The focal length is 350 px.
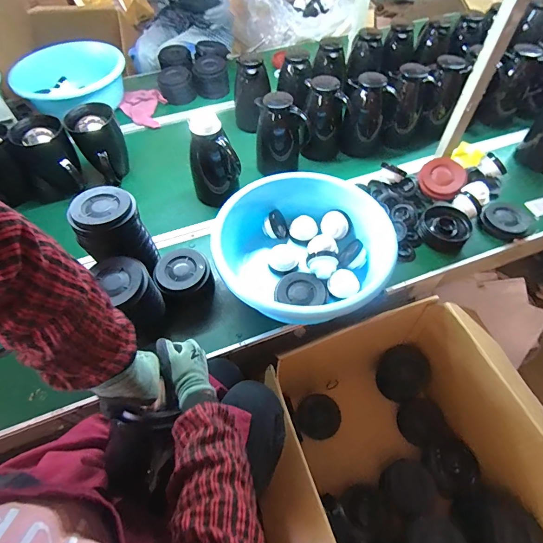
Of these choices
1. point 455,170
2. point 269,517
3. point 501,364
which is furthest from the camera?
point 455,170

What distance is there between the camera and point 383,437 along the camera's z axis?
999 millimetres

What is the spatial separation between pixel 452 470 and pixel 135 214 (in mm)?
1041

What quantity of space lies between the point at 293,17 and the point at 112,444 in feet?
5.090

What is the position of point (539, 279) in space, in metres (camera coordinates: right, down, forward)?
(1.189, 0.036, 1.529)

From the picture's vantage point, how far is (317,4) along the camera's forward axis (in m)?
1.557

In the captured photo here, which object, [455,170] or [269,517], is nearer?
[269,517]

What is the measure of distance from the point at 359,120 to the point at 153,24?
898 mm

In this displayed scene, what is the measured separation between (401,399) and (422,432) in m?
0.107

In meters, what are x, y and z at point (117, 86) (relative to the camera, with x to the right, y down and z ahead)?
(-0.465, -0.559, 1.044)

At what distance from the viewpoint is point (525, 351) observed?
111.6 cm

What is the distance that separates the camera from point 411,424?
105.9cm

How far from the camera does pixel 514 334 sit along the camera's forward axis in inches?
45.68

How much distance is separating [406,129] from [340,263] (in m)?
0.549

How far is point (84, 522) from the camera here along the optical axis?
0.284m

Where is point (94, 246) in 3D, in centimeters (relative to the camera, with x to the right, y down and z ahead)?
(-33.8, -4.7, 66.0)

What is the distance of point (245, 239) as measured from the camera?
0.887 meters

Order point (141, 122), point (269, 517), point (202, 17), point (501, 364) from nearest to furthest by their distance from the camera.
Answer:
point (269, 517) < point (501, 364) < point (141, 122) < point (202, 17)

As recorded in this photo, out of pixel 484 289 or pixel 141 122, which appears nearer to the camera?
pixel 141 122

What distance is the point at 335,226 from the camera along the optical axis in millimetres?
871

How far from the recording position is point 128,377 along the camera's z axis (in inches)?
15.89

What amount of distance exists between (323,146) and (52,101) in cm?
79.2

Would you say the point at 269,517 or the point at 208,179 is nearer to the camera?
the point at 269,517
